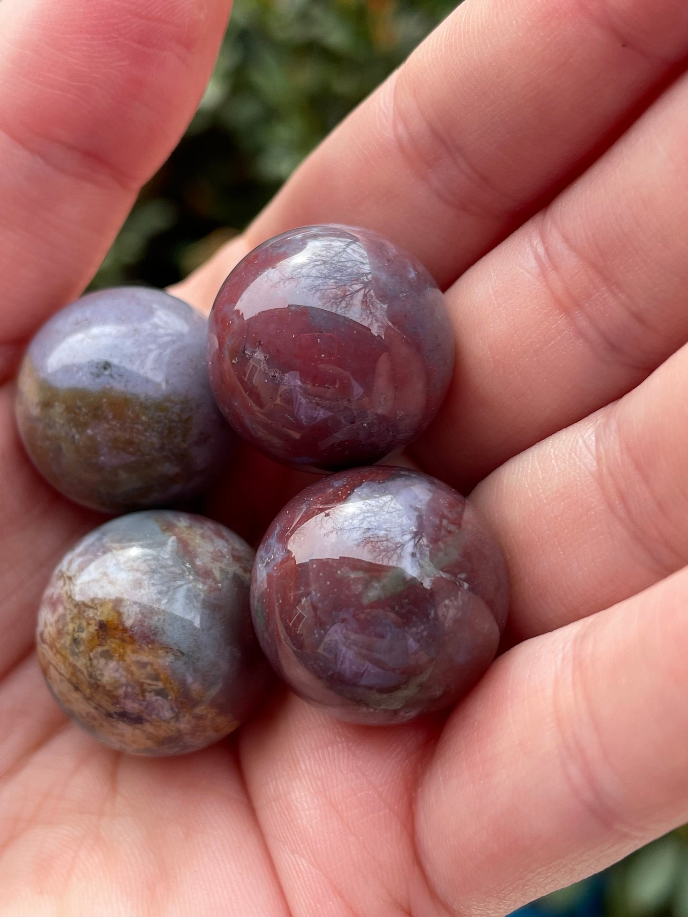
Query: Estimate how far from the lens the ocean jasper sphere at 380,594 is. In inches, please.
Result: 4.2 inches
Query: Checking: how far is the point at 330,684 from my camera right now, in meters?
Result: 0.110 meters
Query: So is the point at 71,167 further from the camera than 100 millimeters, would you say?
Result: Yes
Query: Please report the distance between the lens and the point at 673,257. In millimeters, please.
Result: 118 millimeters
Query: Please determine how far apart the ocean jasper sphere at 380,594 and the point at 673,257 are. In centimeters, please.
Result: 4.2 centimeters
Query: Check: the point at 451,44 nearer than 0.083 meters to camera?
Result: No
